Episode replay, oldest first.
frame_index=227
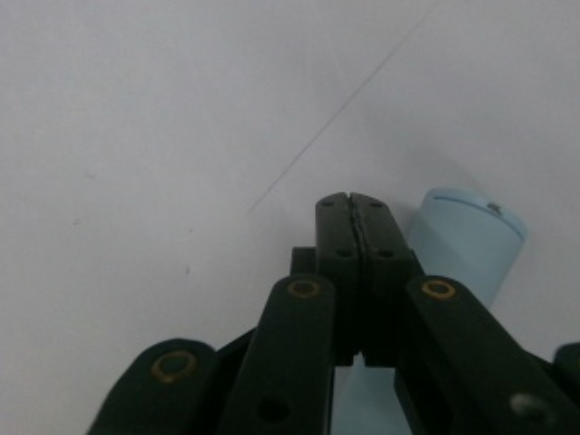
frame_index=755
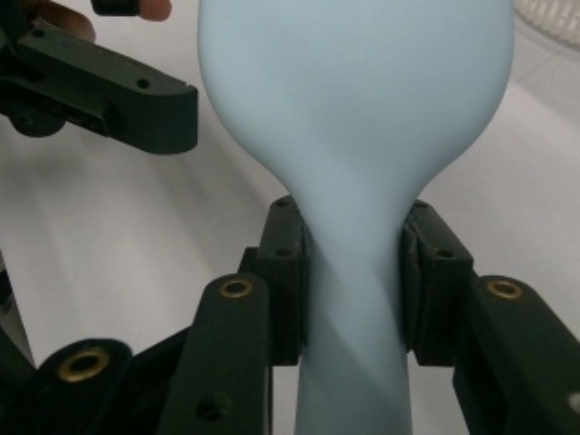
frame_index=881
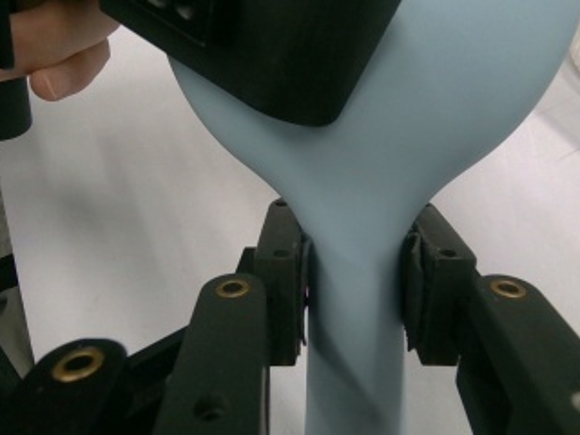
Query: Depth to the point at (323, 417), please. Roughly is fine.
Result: About 9 cm from the camera.
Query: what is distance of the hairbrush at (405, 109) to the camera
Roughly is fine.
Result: The hairbrush at (405, 109) sits about 7 cm away.
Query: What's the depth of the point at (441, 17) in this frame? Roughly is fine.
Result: Its depth is about 6 cm.
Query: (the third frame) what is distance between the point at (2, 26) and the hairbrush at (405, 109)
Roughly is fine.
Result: 9 cm or so.
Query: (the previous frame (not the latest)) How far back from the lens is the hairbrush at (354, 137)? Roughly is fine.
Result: Approximately 8 cm.
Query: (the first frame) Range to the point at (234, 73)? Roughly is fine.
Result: That's 14 cm.
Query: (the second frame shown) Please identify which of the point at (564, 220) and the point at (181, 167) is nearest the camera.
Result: The point at (564, 220) is closer to the camera.
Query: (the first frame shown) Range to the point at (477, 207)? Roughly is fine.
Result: It's 10 cm away.
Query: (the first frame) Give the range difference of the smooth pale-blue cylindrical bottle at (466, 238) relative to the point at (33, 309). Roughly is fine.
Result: Close to -4 cm.
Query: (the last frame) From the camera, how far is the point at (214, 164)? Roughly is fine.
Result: Close to 22 cm.
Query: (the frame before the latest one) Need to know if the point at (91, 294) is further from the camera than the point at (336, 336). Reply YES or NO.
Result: YES
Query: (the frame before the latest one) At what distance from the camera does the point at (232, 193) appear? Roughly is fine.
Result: 21 cm or so.
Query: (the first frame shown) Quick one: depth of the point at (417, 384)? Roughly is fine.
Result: Its depth is about 7 cm.
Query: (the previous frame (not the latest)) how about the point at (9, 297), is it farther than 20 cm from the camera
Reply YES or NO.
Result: YES
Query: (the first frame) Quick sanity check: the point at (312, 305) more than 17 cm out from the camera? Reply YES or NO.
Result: NO
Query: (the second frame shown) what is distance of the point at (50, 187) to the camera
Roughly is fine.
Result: That's 23 cm.
